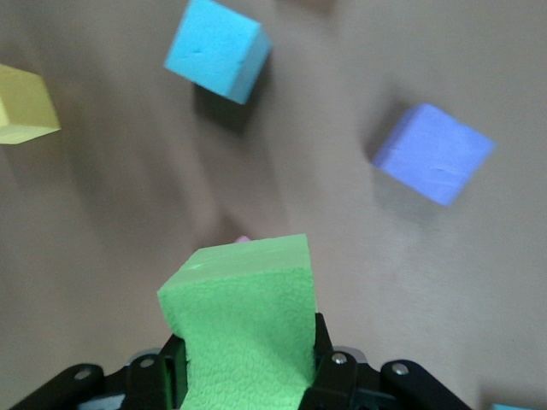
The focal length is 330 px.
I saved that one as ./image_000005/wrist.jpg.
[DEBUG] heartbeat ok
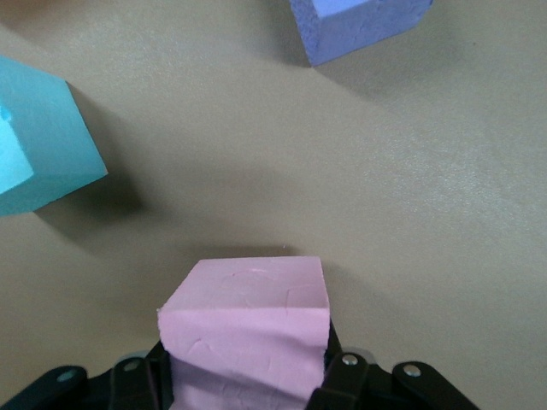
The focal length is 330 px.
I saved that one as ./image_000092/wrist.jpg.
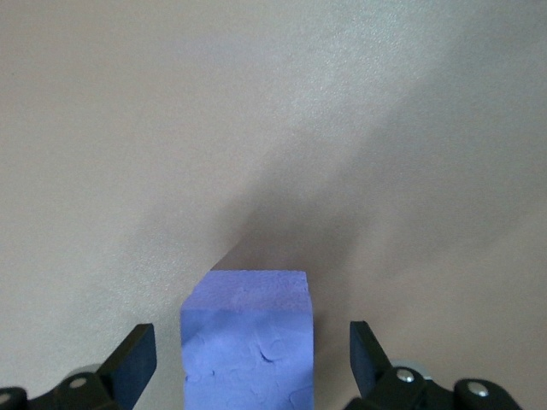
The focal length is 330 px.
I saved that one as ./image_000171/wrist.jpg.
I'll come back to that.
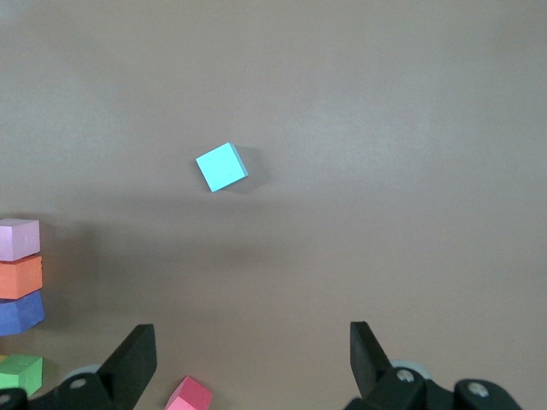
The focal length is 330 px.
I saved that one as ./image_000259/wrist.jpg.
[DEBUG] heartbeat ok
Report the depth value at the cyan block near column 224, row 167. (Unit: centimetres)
Roughly 51.8 centimeters

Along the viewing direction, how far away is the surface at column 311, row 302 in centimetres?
Roughly 60.3 centimeters

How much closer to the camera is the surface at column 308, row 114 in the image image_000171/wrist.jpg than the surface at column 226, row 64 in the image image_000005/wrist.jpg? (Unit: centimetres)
7.2 centimeters

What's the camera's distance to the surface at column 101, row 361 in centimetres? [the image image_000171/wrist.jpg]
Roughly 21.3 centimeters

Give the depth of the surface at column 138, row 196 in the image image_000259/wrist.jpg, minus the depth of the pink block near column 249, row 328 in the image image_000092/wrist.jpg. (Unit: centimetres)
47.7 centimeters

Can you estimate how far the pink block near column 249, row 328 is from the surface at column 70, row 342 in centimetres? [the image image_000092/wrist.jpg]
Roughly 16.4 centimeters

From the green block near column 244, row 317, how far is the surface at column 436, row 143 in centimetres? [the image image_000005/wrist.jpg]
Roughly 20.3 centimeters

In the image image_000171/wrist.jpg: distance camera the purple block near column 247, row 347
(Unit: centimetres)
Roughly 15.1 centimeters

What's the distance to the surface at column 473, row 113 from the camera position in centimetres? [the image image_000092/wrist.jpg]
Roughly 18.2 centimeters

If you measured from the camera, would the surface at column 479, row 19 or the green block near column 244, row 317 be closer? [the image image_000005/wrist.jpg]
The green block near column 244, row 317

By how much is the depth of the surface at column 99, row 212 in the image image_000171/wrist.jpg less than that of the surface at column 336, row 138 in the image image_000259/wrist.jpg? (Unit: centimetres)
36.6 centimeters

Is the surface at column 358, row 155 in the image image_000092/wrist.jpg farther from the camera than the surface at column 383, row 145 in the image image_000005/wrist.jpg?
No

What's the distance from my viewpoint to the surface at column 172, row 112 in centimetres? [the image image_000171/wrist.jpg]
Roughly 19.2 centimeters

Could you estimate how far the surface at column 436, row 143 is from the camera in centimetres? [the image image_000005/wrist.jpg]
Roughly 25.0 centimeters

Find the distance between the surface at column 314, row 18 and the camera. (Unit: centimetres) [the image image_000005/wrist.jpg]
Roughly 30.1 centimeters

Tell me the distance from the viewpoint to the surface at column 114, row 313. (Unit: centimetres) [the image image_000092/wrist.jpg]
Roughly 20.9 centimeters

